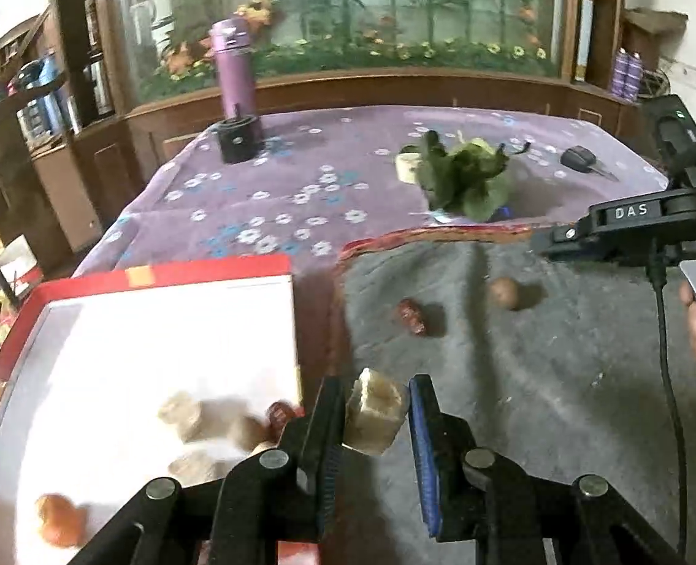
Figure out the depth difference between the spot at (105, 358) and the closer spot at (148, 557)
Answer in a sentence.
It's 0.201 m farther away.
Could you check which is nearer to the camera, the spot at (163, 448) or the spot at (473, 157)? Tell me briefly.
the spot at (163, 448)
distance camera the spot at (182, 21)
Answer in a sentence.
The depth is 1.079 m.
is the spot at (229, 153) closer than 0.4 m to the camera
Write 1 for yes and 0 for no.
0
please estimate depth for the spot at (673, 308)
Tell me briefly.
0.255 m or so.
How far is the spot at (673, 308) located from the spot at (105, 358)? Tell me briefly.
Close to 0.496 m.
